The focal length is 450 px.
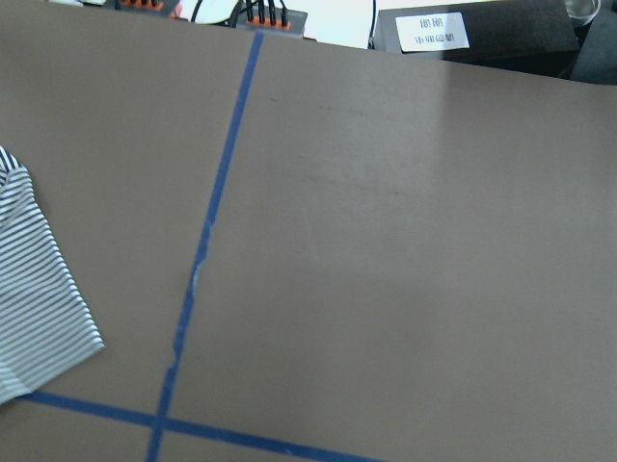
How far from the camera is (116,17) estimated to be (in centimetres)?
49.7

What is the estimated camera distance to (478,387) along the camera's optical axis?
389 millimetres

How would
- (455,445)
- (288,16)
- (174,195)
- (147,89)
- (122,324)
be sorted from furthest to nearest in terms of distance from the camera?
(288,16), (147,89), (174,195), (122,324), (455,445)

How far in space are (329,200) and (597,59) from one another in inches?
14.53

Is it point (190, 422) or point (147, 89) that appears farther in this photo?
point (147, 89)

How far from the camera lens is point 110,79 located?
18.70 inches

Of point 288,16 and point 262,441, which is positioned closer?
point 262,441

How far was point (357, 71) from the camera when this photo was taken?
0.478 metres

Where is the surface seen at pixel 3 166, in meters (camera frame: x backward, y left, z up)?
(-0.441, 0.304, 0.062)

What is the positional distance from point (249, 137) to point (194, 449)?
0.294 metres

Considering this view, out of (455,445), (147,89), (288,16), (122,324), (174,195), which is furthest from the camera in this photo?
(288,16)

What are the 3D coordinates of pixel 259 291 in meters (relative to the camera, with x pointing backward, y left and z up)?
(-0.412, 0.046, -0.057)

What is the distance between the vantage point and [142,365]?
394mm

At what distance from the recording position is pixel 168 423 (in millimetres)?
380

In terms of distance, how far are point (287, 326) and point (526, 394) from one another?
0.217 m

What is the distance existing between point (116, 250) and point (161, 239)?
4.3cm

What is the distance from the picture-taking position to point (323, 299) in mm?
410

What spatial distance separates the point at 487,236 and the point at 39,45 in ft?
1.691

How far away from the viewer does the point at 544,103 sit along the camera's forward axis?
46.9cm

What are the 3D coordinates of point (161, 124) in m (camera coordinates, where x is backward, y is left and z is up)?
(-0.460, 0.153, 0.109)

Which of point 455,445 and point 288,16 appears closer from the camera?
point 455,445

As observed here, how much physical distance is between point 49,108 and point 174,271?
0.227 m

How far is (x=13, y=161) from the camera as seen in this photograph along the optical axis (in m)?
0.443
